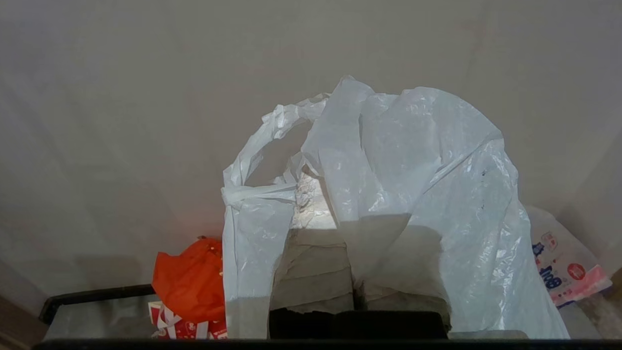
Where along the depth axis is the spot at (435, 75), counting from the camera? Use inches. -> 24.0
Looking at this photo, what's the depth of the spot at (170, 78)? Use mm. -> 567
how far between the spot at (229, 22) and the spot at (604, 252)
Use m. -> 1.051
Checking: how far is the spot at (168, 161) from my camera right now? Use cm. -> 68.9
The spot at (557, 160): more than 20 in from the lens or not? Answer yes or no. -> yes
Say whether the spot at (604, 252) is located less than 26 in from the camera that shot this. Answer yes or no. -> no
